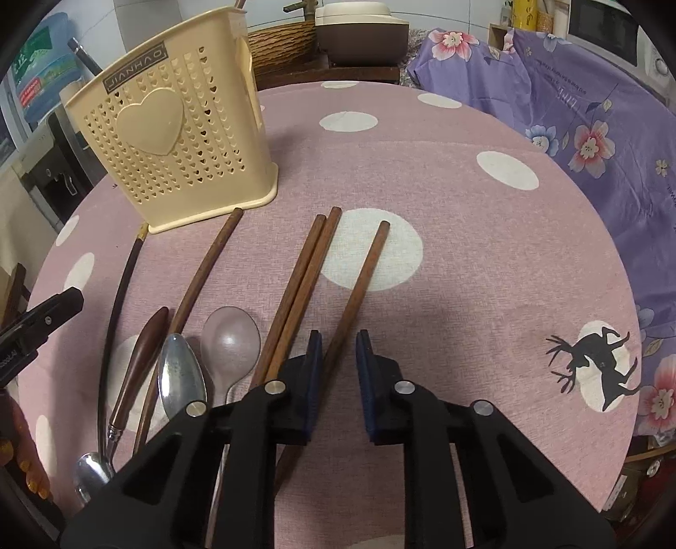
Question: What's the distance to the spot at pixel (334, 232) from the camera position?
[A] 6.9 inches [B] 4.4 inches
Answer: A

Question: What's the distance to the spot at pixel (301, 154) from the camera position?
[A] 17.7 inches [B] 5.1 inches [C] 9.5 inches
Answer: C

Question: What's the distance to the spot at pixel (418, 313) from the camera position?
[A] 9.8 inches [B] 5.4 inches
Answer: B

